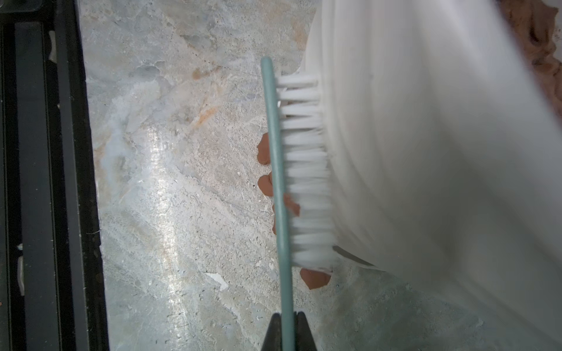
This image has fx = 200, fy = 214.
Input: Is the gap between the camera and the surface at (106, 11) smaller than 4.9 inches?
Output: No.
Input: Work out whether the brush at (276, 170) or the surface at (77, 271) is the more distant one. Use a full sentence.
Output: Looking at the brush at (276, 170) and the surface at (77, 271), the one further back is the surface at (77, 271).
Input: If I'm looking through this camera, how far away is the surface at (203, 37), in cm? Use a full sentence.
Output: In this image, the depth of the surface at (203, 37) is roughly 18.0 centimetres.
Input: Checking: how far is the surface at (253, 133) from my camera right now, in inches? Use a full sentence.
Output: The surface at (253, 133) has a depth from the camera of 7.3 inches.
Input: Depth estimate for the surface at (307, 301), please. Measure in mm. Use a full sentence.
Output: The estimated depth of the surface at (307, 301) from the camera is 191 millimetres.
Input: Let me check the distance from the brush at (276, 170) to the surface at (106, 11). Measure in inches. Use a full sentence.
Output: The distance of the brush at (276, 170) from the surface at (106, 11) is about 8.9 inches.
